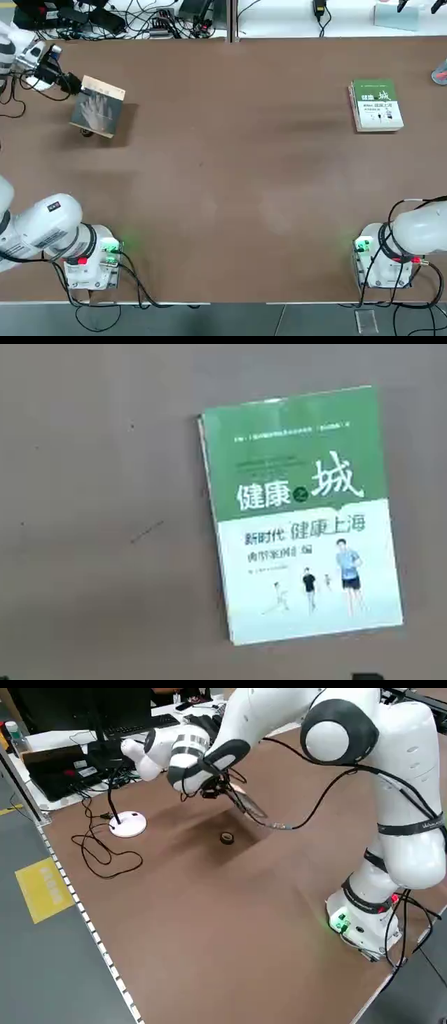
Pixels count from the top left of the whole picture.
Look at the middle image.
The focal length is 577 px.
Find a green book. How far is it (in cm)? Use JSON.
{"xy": [302, 513], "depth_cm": 57.4}
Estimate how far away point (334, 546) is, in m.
0.58
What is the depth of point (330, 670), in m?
0.62
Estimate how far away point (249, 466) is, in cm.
57.0
